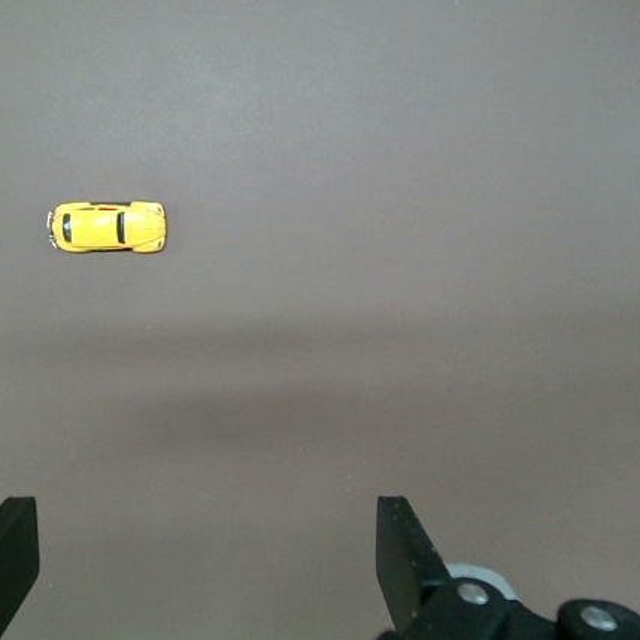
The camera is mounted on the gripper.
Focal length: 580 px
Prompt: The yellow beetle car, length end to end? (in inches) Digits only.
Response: 4.2

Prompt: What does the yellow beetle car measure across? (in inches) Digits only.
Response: 1.8

